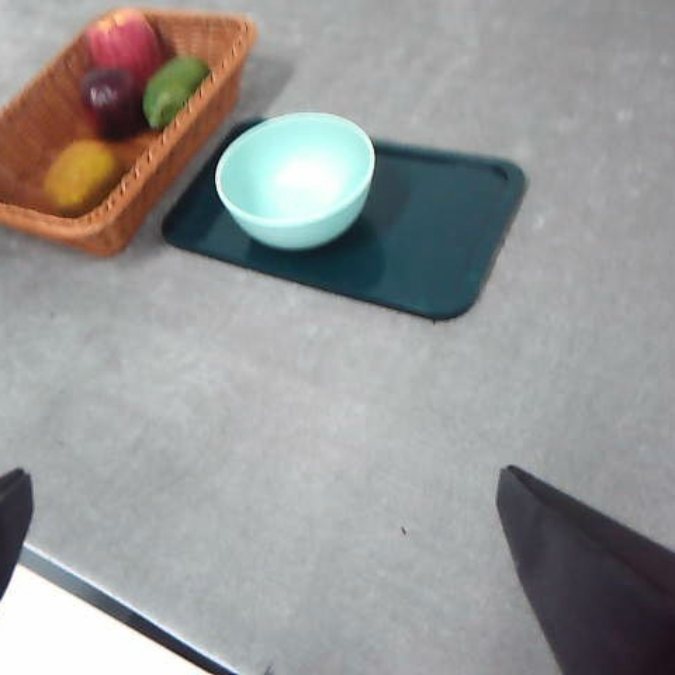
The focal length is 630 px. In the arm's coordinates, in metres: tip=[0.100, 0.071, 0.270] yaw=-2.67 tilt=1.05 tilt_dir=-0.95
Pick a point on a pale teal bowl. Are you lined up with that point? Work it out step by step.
Pale teal bowl: at (296, 175)
Going straight down, the gripper lands: below the picture
Offset right in the picture: about -0.031 m
Offset up in the picture: about 0.374 m
Picture right, in the arm's axes = (cos(yaw), sin(yaw)) = (cos(-2.67), sin(-2.67)) = (-0.891, -0.454)
Picture up, in the arm's axes = (-sin(yaw), cos(yaw)) = (0.454, -0.891)
Move = offset right * picture right + offset up * picture up = -0.031 * (-0.891, -0.454) + 0.374 * (0.454, -0.891) = (0.197, -0.319) m
Target = tip + move = (0.100, 0.071) + (0.197, -0.319) = (0.297, -0.248) m
Length of the move = sqrt(0.197^2 + (-0.319)^2) = 0.375 m
Lined up (within 0.02 m)? 0.375 >= 0.02, so no
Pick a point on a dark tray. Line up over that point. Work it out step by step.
Dark tray: at (419, 249)
Going straight down, the gripper lands: below the picture
Offset right in the picture: about 0.057 m
Offset up in the picture: about 0.292 m
Picture right, in the arm's axes = (cos(yaw), sin(yaw)) = (cos(-2.67), sin(-2.67)) = (-0.891, -0.454)
Picture up, in the arm's axes = (-sin(yaw), cos(yaw)) = (0.454, -0.891)
Move = offset right * picture right + offset up * picture up = 0.057 * (-0.891, -0.454) + 0.292 * (0.454, -0.891) = (0.082, -0.286) m
Target = tip + move = (0.100, 0.071) + (0.082, -0.286) = (0.182, -0.215) m
Length of the move = sqrt(0.082^2 + (-0.286)^2) = 0.298 m
Lined up already (within 0.02 m)? 0.298 >= 0.02, so no
